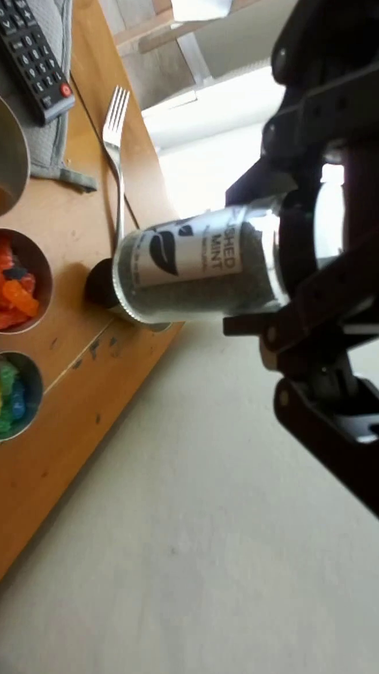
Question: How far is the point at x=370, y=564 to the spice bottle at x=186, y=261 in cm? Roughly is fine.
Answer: 25 cm

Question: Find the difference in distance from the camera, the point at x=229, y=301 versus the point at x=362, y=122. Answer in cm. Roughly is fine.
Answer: My estimate is 6 cm.

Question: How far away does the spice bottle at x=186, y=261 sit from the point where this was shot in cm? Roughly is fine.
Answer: Somewhere near 15 cm.

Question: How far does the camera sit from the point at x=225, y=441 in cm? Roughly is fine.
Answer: Somewhere near 40 cm.

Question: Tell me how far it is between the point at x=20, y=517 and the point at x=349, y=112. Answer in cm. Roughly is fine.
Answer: 35 cm

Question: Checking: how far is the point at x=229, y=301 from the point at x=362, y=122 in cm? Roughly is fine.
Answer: It comes to 7 cm.

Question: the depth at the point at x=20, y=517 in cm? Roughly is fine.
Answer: Approximately 33 cm.

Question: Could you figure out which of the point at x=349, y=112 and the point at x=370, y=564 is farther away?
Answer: It would be the point at x=370, y=564.

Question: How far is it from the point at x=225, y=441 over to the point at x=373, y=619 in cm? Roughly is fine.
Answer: About 18 cm, straight-line.

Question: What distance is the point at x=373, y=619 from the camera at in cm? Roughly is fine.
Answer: The depth is 26 cm.

